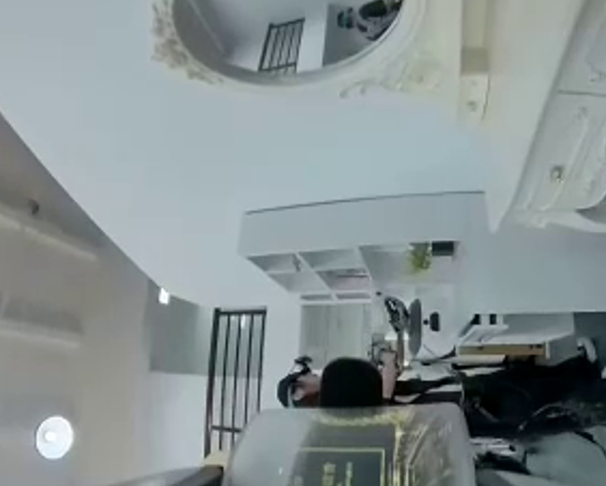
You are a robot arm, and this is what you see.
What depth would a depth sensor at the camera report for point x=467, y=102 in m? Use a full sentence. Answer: The z-distance from the camera to point x=467, y=102 is 0.80 meters.
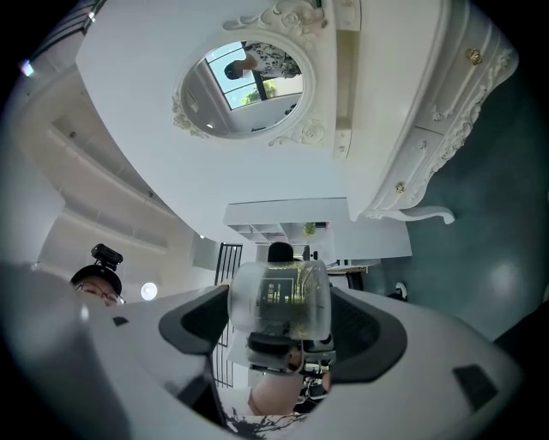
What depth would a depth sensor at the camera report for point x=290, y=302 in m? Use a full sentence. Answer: The z-distance from the camera to point x=290, y=302 is 0.09 meters.
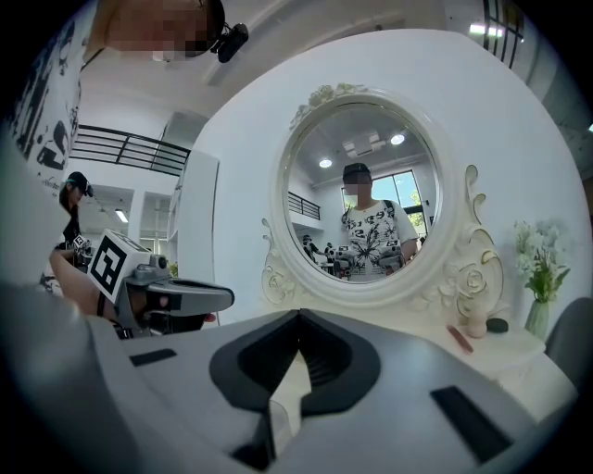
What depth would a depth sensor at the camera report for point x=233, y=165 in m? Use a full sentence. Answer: The z-distance from the camera to point x=233, y=165 is 0.85 meters.
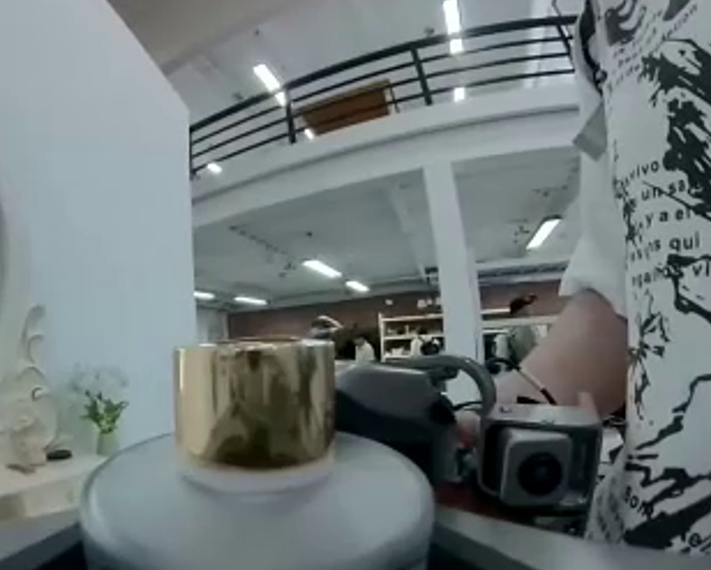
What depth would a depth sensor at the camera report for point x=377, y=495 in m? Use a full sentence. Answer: The z-distance from the camera to point x=377, y=495 is 0.08 meters.
